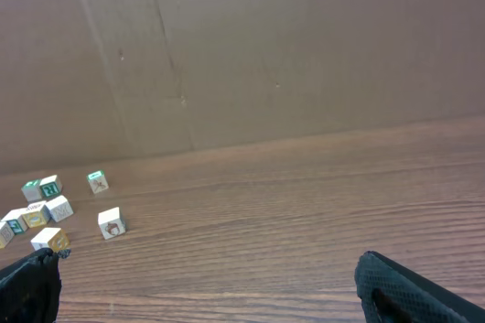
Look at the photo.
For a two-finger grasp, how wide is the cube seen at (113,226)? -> 3.3 cm
